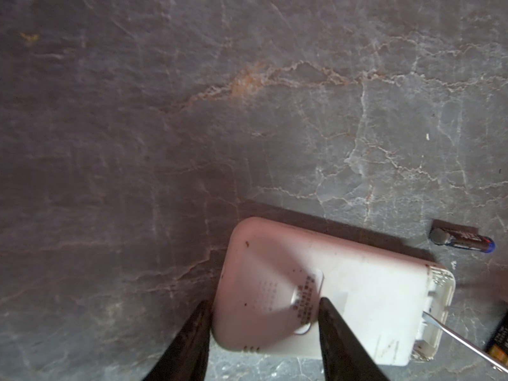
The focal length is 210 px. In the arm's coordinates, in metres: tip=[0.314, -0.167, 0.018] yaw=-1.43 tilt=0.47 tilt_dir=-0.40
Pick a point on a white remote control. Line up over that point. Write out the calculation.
White remote control: pixel (357, 296)
Where the gripper would land: (262, 313)
Offset right in the image: about 0.046 m
Offset up in the image: about 0.003 m
Image right, in the arm's axes = (cos(yaw), sin(yaw)) = (cos(-1.43), sin(-1.43)) = (0.140, -0.990)
Image up, in the arm's axes = (-sin(yaw), cos(yaw)) = (0.990, 0.140)
Move = offset right * image right + offset up * image up = 0.046 * (0.140, -0.990) + 0.003 * (0.990, 0.140) = (0.009, -0.045) m
Goal = tip + move = (0.314, -0.167) + (0.009, -0.045) = (0.323, -0.212) m
Length of the move = sqrt(0.009^2 + (-0.045)^2) = 0.046 m
Lined up before moving (within 0.02 m)? 0.046 >= 0.02, so no
